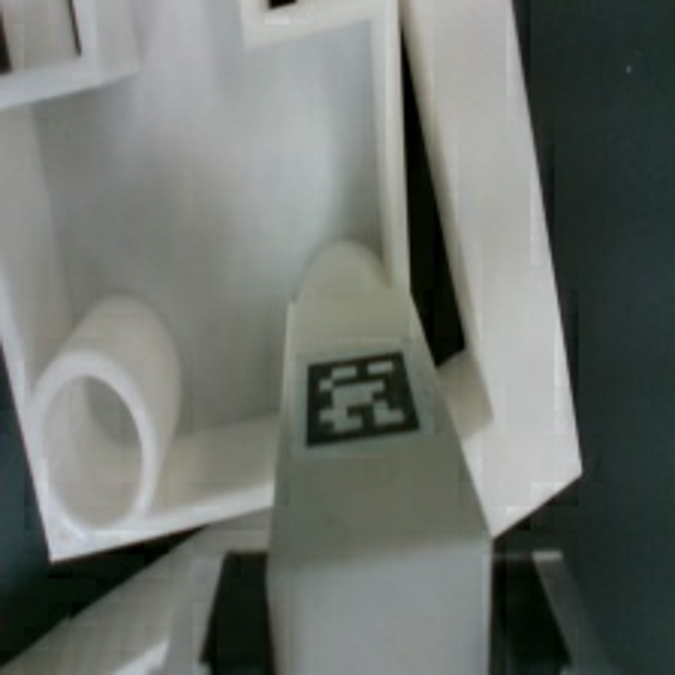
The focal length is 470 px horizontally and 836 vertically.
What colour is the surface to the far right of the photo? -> It is a very dark grey, almost black.
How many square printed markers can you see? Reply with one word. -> One
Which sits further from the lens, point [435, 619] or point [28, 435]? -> point [28, 435]
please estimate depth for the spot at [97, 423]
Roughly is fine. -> ~149 millimeters
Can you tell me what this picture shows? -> A pale piece with a square black-and-white marker reaches over a shallow white part with a hollow tube in one corner, with other white pieces nearby on a dark surface.
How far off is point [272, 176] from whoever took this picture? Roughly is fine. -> ~142 millimeters
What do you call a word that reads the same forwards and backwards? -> A palindrome
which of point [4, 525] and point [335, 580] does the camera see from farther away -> point [4, 525]
